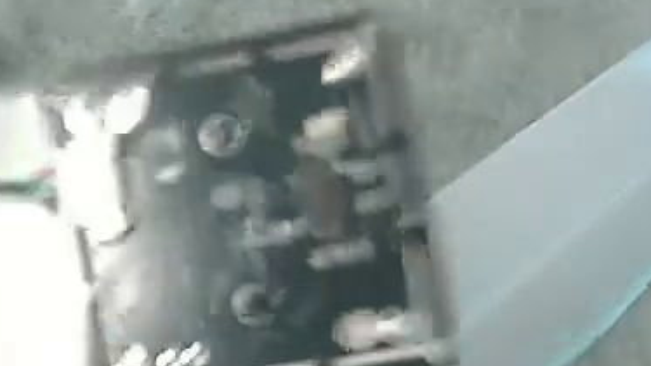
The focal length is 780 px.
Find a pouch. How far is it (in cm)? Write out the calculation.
Location: (558, 236)
Edge pixels: (486, 157), (627, 308)
Apparent size = √((627 - 486)² + (308 - 157)²) = 207 px
Actual size ≈ 8.3 cm
Depth = focal length · actual size / apparent size = 780 · 8.3 / 207 = 31.3 cm
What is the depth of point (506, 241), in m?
0.300
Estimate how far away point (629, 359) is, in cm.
30.8
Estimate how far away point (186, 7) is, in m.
0.279
